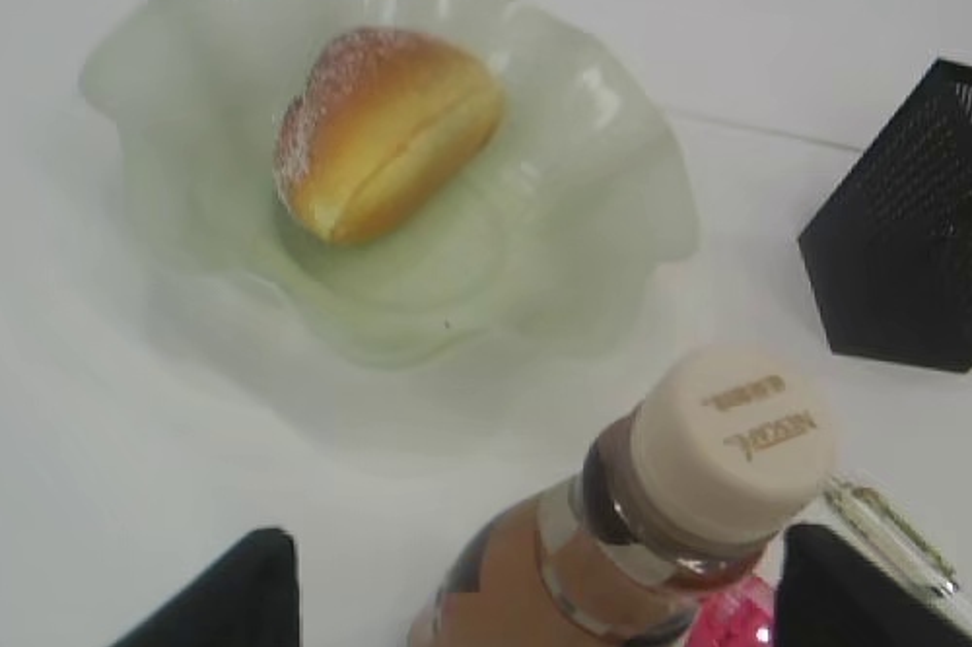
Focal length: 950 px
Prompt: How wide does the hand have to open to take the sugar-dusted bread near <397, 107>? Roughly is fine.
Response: roughly 6 cm

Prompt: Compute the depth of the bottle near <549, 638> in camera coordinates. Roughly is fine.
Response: That's 19 cm.

